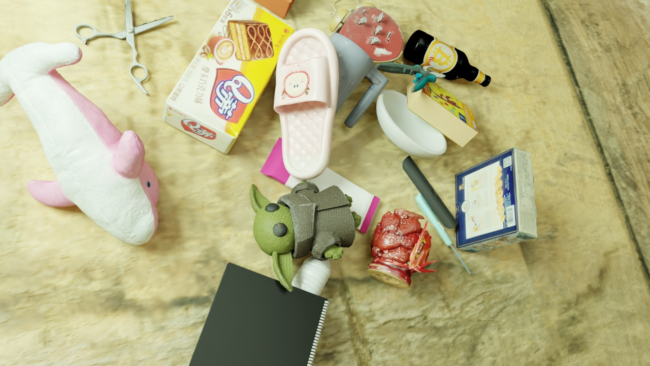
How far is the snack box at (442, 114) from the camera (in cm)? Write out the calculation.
Edges: (409, 90), (473, 138)
Real size across the view ≈ 14.4 cm
Size in the image = √((473 − 409)² + (138 − 90)²) = 80 px
Focal length ≈ 470 px
Distance from the camera = focal length × real size ÷ size in the image = 470 × 14.4 ÷ 80 = 84.6 cm
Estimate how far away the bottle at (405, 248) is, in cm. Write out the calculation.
Edges: (401, 208), (401, 288)
Real size across the view ≈ 12.3 cm
Size in the image = 288 − 208 = 80 px
Distance from the camera = focal length × real size ÷ size in the image = 470 × 12.3 ÷ 80 = 72.3 cm
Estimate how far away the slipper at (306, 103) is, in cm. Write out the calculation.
Edges: (311, 28), (300, 180)
Real size across the view ≈ 22.6 cm
Size in the image = √((311 − 300)² + (180 − 28)²) = 152 px
Distance from the camera = focal length × real size ÷ size in the image = 470 × 22.6 ÷ 152 = 69.9 cm
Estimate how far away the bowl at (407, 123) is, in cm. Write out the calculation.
Edges: (380, 93), (440, 155)
Real size across the view ≈ 14.9 cm
Size in the image = √((440 − 380)² + (155 − 93)²) = 86 px
Distance from the camera = focal length × real size ÷ size in the image = 470 × 14.9 ÷ 86 = 81.4 cm
